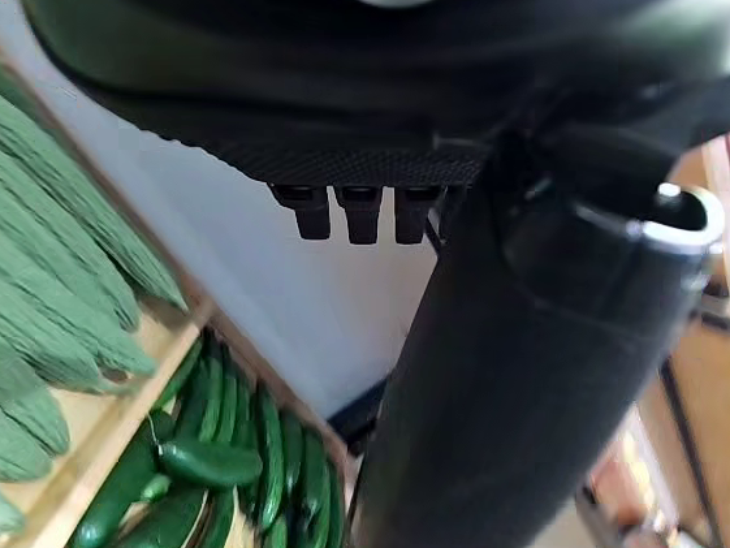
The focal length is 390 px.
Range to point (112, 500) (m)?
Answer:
About 0.343 m.
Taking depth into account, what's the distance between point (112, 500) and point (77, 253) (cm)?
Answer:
About 25.4 cm.
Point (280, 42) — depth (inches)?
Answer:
About 1.8 in.
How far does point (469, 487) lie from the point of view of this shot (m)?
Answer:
About 0.067 m.
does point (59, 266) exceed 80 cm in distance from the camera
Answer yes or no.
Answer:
No.
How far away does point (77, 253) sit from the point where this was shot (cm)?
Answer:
About 44.6 cm.
